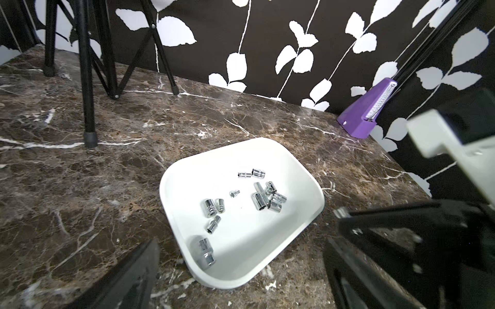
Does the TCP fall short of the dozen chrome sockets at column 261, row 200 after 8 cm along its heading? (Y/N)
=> Y
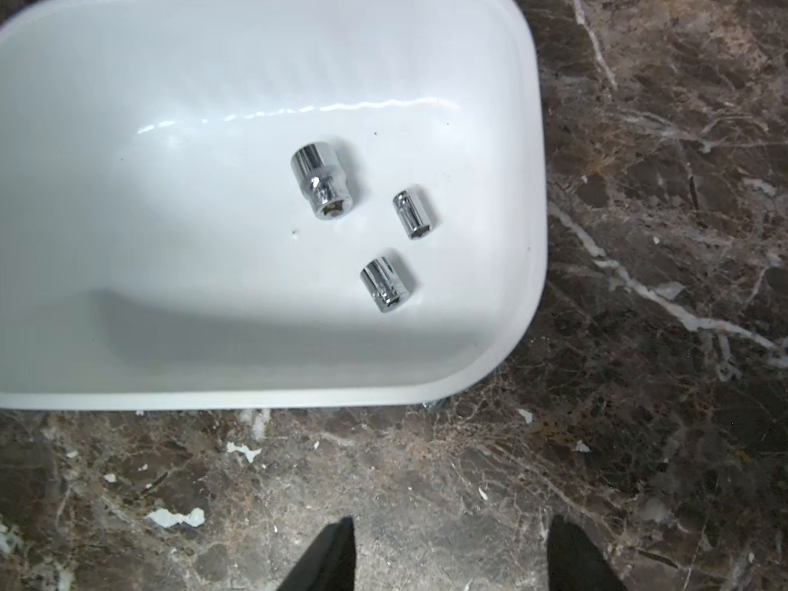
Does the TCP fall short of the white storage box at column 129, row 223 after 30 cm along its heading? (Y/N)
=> N
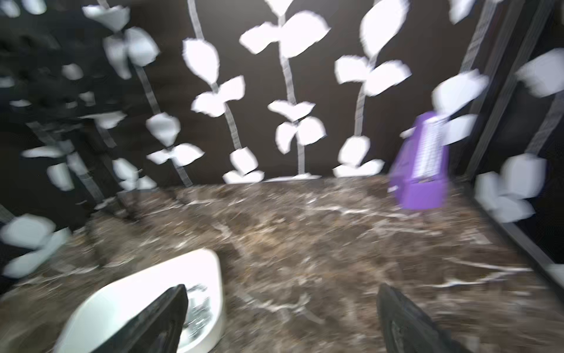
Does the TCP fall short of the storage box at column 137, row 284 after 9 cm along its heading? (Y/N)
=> Y
